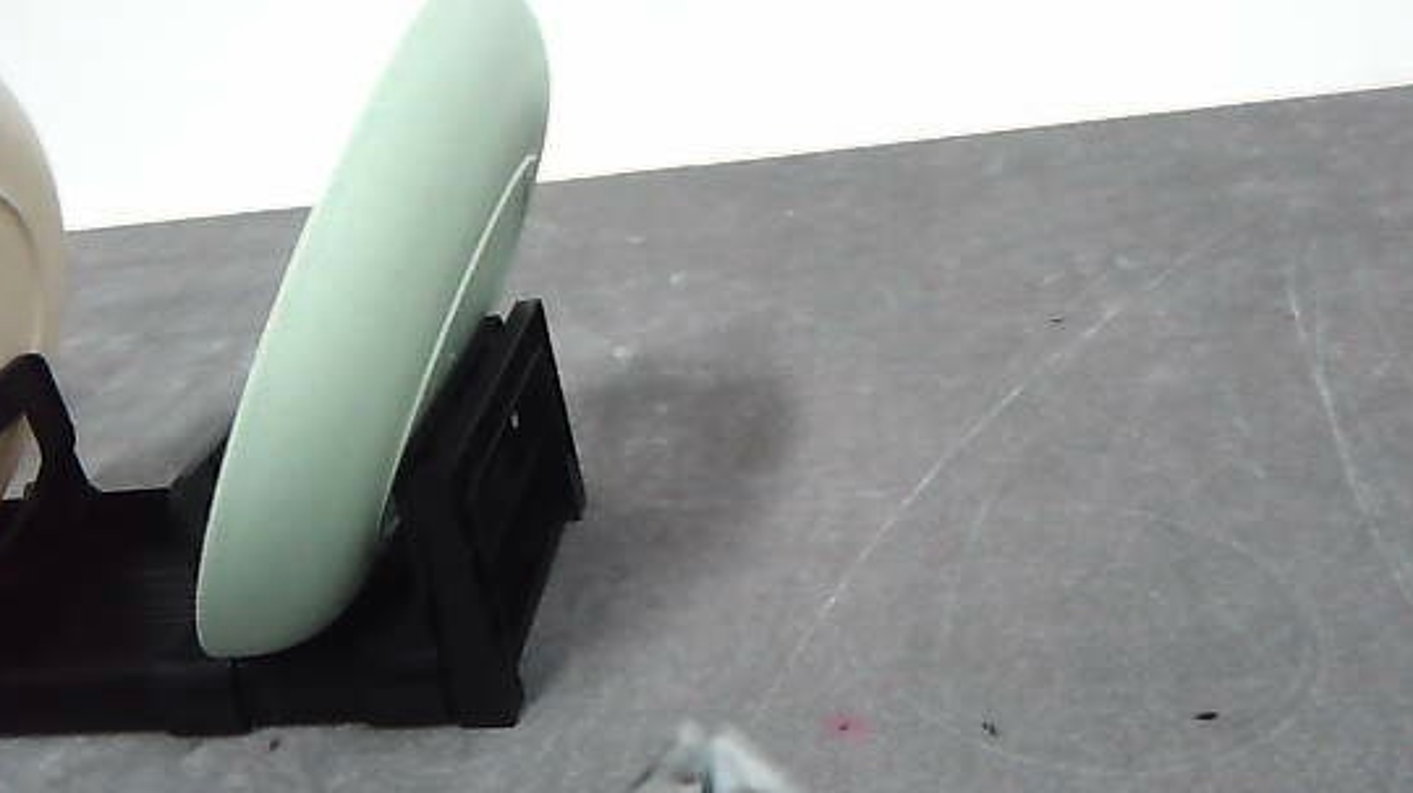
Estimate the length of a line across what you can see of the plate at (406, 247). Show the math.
Physical size ≈ 17.5 cm
Opposite edges: (215, 656), (522, 2)
Apparent size = √((522 - 215)² + (656 - 2)²) = 722 px
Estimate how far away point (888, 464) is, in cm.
41.5
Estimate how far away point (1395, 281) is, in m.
0.479
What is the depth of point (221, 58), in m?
0.743
